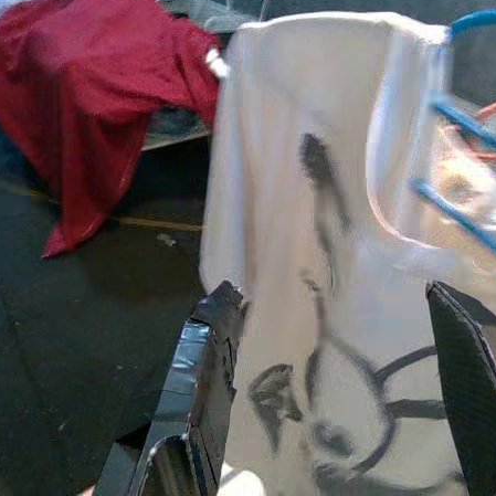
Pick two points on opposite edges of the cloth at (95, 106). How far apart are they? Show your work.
Real span ≈ 49.8 cm
Edge pixels: (12, 139), (204, 64)
Span in pixels = √((204 − 12)² + (139 − 64)²) = 206 px
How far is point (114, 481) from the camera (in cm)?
6.5
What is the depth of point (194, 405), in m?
0.07
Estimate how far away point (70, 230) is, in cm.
102.4
